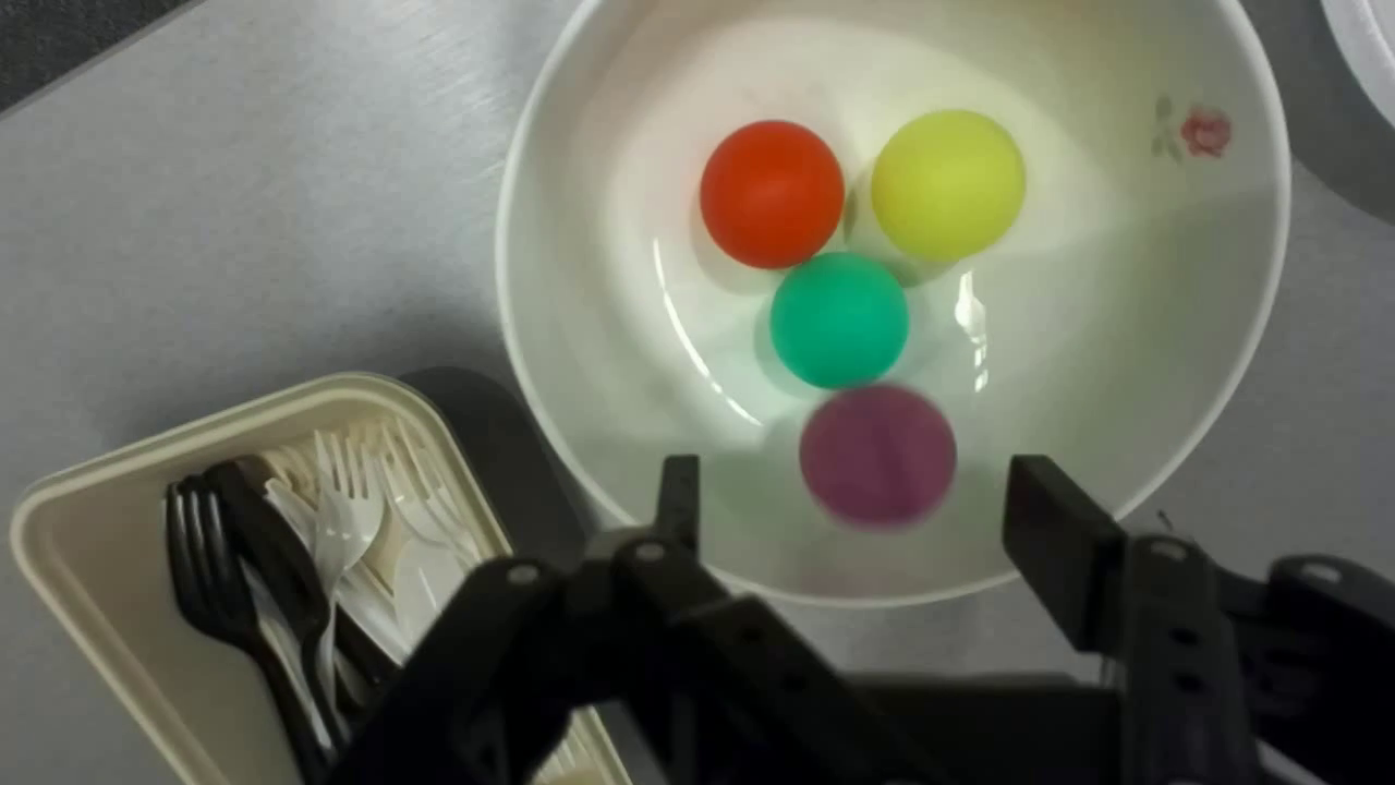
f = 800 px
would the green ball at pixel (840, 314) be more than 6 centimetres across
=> No.
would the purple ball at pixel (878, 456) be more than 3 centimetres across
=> Yes.
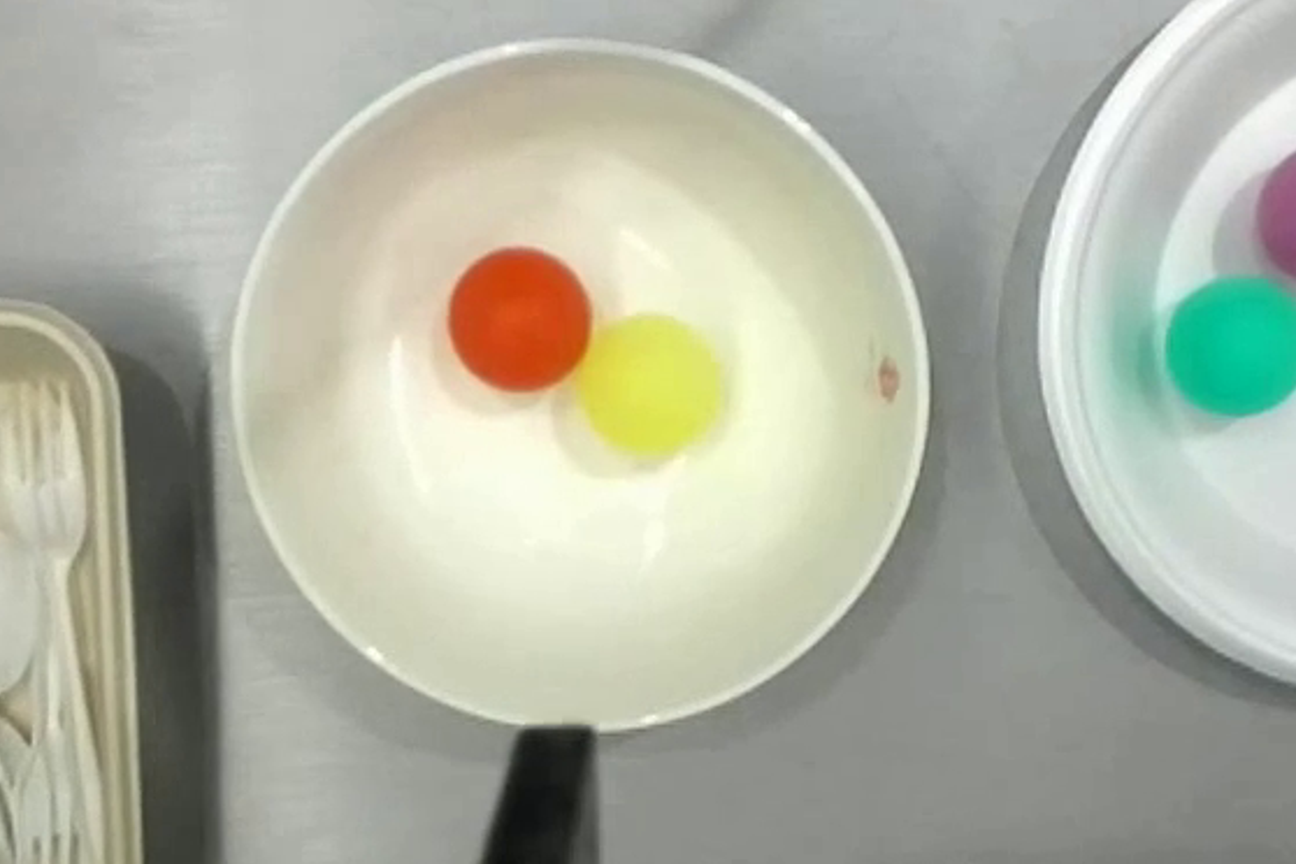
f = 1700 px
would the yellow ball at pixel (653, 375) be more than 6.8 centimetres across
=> No.
